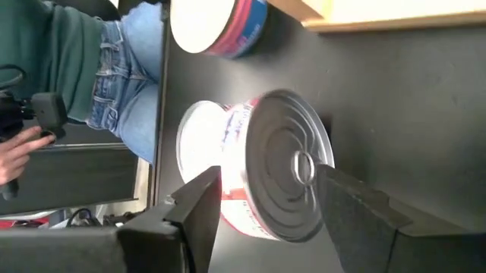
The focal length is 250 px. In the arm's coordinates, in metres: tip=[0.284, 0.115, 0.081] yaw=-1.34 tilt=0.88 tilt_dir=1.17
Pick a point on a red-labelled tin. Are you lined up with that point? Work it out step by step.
Red-labelled tin: pixel (266, 174)
Spot straight below the gripper: (344, 174)
Offset right in the image ≈ -0.007 m
Offset up in the image ≈ 0.002 m
Image right, in the arm's axes = (cos(yaw), sin(yaw)) = (cos(-1.34), sin(-1.34)) = (0.229, -0.973)
Image up, in the arm's axes = (-sin(yaw), cos(yaw)) = (0.973, 0.229)
Move = offset right × image right + offset up × image up = -0.007 × (0.229, -0.973) + 0.002 × (0.973, 0.229) = (0.000, 0.007) m
New position = tip + move = (0.284, 0.115) + (0.000, 0.007) = (0.284, 0.122) m
Distance to move = √(0.000² + 0.007²) = 0.007 m
Lined up (within 0.02 m)? 0.007 < 0.02, so yes
